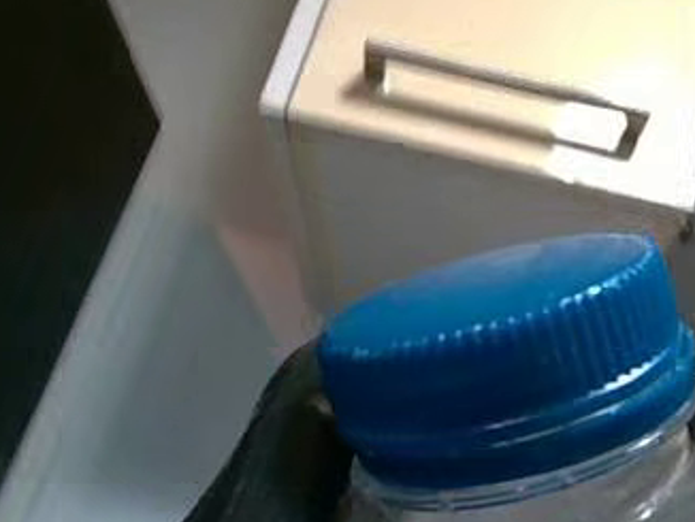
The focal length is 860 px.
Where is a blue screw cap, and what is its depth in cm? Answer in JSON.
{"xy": [504, 356], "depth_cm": 6.3}
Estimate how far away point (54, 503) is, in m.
0.72
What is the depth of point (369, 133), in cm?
54.8
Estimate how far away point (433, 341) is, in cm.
6.3
